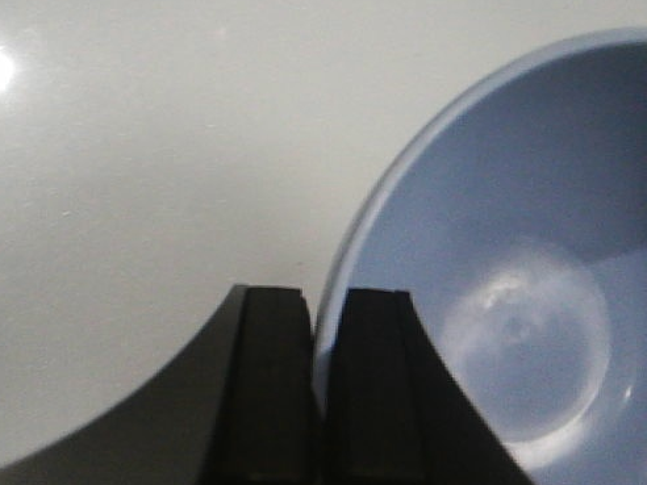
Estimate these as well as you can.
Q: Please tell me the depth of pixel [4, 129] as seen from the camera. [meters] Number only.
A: 0.296
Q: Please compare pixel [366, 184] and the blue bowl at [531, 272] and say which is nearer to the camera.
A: blue bowl at [531, 272]
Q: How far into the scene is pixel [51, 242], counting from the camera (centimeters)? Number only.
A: 29.1
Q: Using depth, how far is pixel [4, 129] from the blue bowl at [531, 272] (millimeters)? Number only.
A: 246
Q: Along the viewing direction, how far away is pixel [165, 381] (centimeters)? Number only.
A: 8.6
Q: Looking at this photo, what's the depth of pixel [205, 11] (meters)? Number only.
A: 0.324
